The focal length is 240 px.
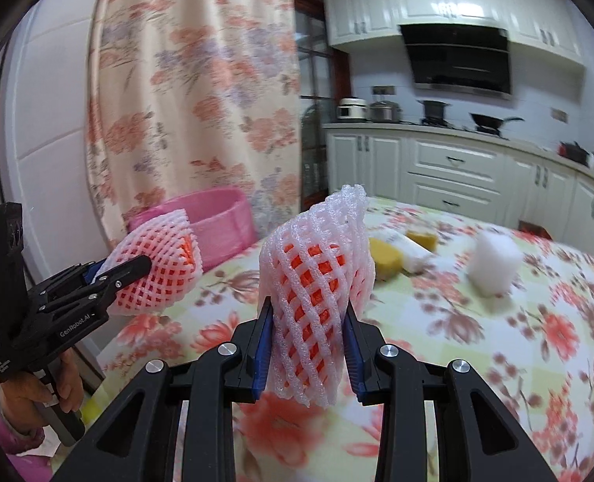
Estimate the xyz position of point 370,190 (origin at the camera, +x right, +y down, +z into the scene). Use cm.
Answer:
(61.1, -42.7, 193.4)

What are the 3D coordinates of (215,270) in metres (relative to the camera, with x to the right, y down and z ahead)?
(-0.128, 0.046, 0.362)

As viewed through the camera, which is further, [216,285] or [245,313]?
[216,285]

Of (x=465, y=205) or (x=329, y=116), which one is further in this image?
(x=329, y=116)

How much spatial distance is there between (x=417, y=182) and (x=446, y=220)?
53.64 inches

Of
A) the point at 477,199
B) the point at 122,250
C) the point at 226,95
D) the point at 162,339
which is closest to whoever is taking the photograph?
the point at 122,250

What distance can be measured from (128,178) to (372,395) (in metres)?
0.60

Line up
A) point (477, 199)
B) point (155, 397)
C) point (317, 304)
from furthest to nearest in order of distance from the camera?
point (477, 199) → point (317, 304) → point (155, 397)

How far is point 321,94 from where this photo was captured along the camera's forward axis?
2.08 m

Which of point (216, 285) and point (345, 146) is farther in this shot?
point (345, 146)

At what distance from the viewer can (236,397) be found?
0.06 m

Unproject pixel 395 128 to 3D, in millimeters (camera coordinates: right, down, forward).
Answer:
(725, -841, 1550)

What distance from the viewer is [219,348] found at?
0.245ft

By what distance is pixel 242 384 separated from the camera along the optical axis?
63 millimetres

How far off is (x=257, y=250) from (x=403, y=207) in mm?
343

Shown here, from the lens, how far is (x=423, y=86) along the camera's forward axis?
5.349 ft

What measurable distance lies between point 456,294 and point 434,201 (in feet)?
5.19

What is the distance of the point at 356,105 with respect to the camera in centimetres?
184.7

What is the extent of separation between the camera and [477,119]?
48.96 inches

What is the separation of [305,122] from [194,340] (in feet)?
7.30

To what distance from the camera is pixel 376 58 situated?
1796 millimetres

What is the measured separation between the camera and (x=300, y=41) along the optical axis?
1.70m

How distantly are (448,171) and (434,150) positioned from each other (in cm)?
17.4
